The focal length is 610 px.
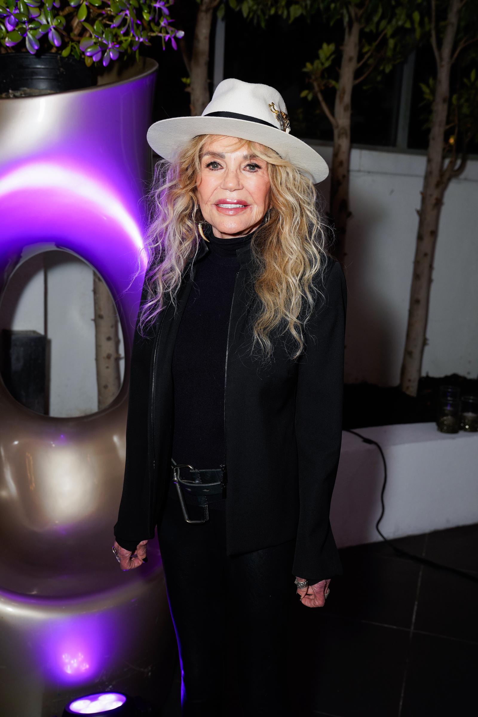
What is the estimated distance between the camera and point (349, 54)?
3045 millimetres

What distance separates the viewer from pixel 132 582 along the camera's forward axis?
63.0 inches

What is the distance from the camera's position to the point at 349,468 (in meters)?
2.65

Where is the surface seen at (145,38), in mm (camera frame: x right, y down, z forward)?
(-256, -876, 1685)

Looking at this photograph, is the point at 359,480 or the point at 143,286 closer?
the point at 143,286

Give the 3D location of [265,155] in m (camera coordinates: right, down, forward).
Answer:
(0.05, -0.41, 1.23)

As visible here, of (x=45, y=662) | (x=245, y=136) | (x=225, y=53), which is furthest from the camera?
(x=225, y=53)

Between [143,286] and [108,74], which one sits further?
[108,74]

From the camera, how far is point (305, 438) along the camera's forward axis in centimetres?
120

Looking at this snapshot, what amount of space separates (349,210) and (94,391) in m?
1.98

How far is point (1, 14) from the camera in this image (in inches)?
59.7

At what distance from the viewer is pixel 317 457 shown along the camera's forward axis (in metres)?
1.18

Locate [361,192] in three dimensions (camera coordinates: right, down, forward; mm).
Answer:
(797, -1081, 4000)

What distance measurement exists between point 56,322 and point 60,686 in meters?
2.01

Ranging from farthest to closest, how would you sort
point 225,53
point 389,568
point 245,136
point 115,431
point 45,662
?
point 225,53, point 389,568, point 115,431, point 45,662, point 245,136

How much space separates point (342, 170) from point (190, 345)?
7.34ft

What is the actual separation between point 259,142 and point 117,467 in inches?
39.9

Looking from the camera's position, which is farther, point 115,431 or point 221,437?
point 115,431

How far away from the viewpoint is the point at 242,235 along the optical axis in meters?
1.27

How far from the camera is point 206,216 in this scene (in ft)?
4.11

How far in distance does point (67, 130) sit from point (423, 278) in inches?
95.8

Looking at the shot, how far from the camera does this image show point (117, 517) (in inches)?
69.4

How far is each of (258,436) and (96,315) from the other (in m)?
1.79
